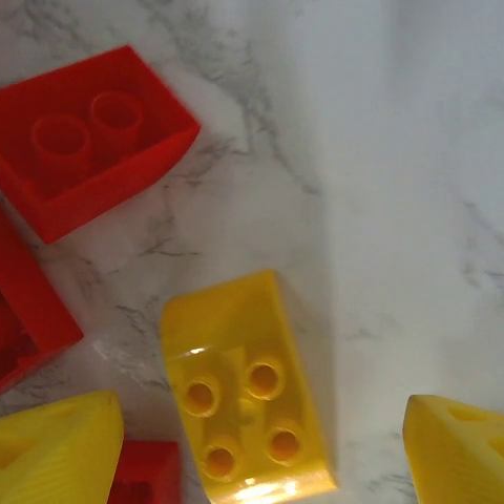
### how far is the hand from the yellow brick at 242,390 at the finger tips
0.3 inches

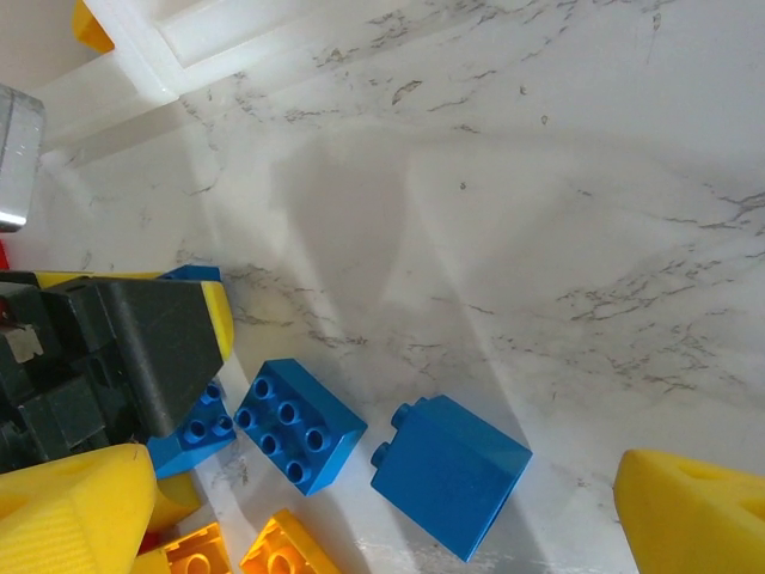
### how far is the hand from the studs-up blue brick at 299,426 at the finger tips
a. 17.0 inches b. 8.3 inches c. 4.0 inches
c

